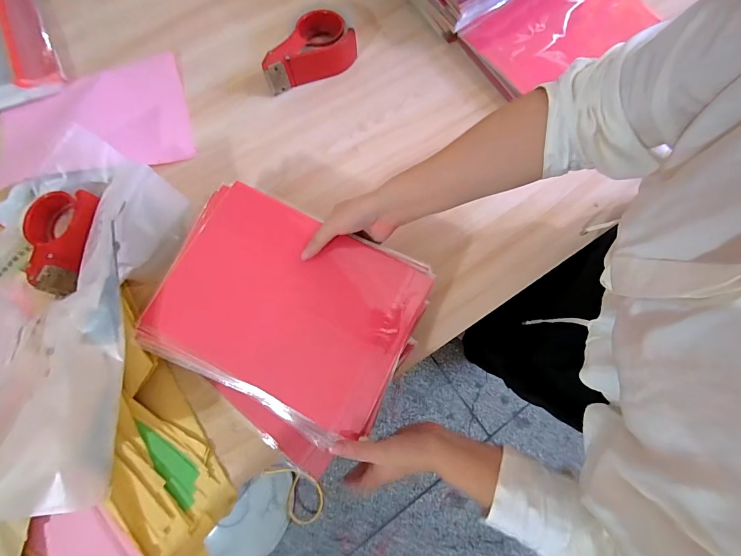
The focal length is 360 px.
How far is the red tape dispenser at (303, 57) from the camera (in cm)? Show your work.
Endpoints: (261, 63), (355, 32)
Actual size ~ 16.5 cm
Size in pixels = sqrt((355 - 261)**2 + (63 - 32)**2) = 99 px
Distance from the camera = focal length * actual size / size in pixels = 360 * 16.5 / 99 = 60.0 cm
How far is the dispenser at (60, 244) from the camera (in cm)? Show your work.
Endpoints: (81, 189), (52, 295)
Actual size ~ 15.2 cm
Size in pixels = sqrt((81 - 52)**2 + (295 - 189)**2) = 110 px
Distance from the camera = focal length * actual size / size in pixels = 360 * 15.2 / 110 = 49.7 cm
